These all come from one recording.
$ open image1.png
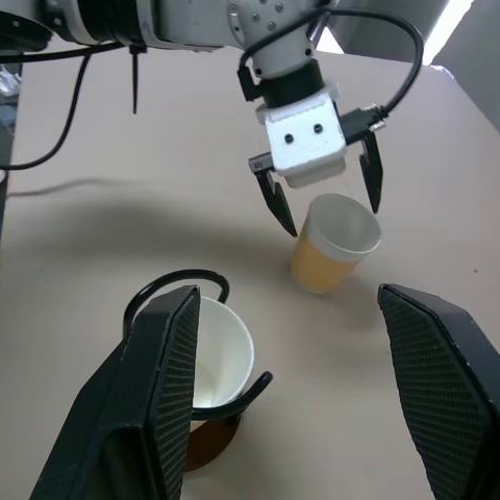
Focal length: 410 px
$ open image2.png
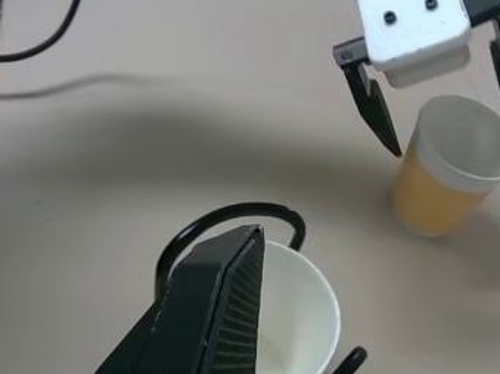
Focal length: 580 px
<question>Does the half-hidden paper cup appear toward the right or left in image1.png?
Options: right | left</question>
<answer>right</answer>
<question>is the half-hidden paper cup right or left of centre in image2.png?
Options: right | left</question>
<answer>right</answer>
